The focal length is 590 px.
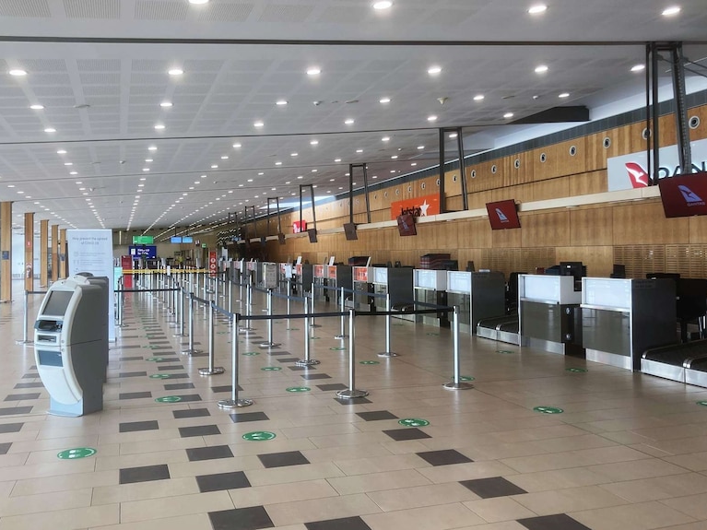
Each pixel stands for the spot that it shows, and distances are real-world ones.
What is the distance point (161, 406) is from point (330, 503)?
3.32m

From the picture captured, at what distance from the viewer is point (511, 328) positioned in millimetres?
12089

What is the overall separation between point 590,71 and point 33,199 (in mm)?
25232

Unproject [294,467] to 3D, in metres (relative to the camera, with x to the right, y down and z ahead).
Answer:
(-0.46, 1.59, 4.63)

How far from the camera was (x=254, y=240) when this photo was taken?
45612 mm

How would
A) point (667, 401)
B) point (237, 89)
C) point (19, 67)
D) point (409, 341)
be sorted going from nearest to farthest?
point (667, 401) < point (19, 67) < point (237, 89) < point (409, 341)

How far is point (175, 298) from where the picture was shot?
66.6ft

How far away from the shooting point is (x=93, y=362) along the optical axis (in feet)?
20.4

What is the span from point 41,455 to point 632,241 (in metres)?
11.8

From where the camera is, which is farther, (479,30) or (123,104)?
(123,104)

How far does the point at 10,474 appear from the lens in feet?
14.5

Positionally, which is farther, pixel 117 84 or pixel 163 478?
pixel 117 84

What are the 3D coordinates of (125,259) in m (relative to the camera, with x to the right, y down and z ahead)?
(-11.50, -0.28, 29.70)

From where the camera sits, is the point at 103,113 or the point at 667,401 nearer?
the point at 667,401

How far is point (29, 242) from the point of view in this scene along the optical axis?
29.0 metres

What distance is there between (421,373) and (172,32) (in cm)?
560

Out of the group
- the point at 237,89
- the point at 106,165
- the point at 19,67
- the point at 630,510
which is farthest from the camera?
the point at 106,165

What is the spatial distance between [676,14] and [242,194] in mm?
23849

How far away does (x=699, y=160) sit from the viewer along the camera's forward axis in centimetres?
1114

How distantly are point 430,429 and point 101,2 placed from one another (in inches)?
217

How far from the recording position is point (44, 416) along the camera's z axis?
6140mm

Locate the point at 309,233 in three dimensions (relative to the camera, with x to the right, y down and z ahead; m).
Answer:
(-2.01, -1.42, 26.94)

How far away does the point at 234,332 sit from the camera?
6760 millimetres
